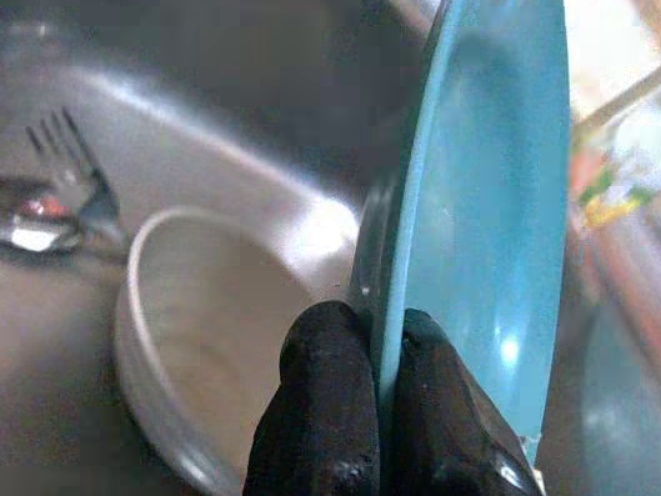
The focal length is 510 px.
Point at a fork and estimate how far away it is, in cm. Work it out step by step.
Position in the image: (60, 145)
Endpoints: (45, 118), (113, 241)
Size in the image = sqrt((113 - 45)^2 + (241 - 118)^2) = 141 px
True size ≈ 6.9 cm
Depth = focal length * true size / size in the image = 510 * 6.9 / 141 = 25.0 cm
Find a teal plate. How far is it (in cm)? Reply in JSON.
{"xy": [462, 236], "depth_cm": 18.6}
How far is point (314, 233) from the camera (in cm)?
37.4
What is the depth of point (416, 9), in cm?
29.4
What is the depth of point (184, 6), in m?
0.262
